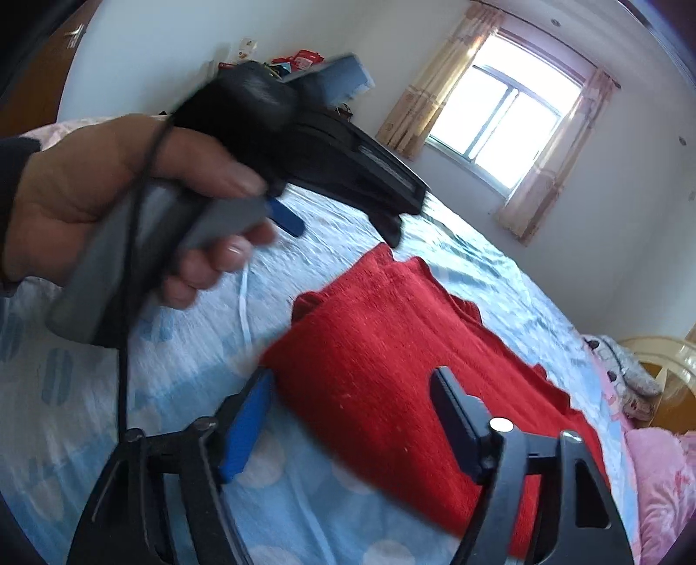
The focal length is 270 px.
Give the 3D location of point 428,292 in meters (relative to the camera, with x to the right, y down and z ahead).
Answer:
(0.075, -0.007, 0.249)

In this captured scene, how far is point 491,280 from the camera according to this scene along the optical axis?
55.5 cm

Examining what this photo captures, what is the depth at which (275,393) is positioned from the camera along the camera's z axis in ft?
0.38

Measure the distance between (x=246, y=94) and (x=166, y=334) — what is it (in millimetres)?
116

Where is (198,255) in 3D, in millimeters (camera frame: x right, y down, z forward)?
(-64, -19, 99)

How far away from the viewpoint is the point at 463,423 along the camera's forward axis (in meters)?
0.07

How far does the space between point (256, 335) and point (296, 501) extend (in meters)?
0.09

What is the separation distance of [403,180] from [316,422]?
122mm

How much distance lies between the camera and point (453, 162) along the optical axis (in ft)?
5.94

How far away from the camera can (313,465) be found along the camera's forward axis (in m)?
0.10

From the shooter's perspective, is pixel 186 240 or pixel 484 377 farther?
pixel 484 377

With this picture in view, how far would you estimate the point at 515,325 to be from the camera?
39.4 centimetres

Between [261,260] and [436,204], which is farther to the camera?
[436,204]

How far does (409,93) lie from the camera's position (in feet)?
5.46

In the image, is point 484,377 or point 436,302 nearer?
point 484,377

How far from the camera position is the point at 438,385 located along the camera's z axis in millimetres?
99

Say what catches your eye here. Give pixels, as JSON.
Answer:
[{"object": "curtained window", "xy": [500, 117]}]
